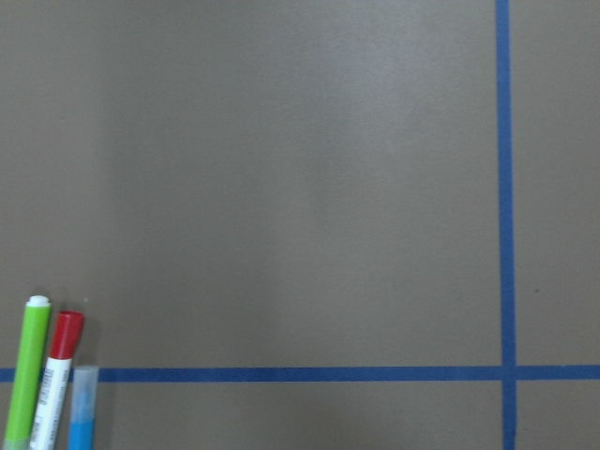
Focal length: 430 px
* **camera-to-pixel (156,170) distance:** 32 centimeters.
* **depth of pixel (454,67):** 32 centimeters.
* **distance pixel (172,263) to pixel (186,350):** 6 centimeters.
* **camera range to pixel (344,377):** 31 centimeters.
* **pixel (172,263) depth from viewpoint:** 31 centimeters.
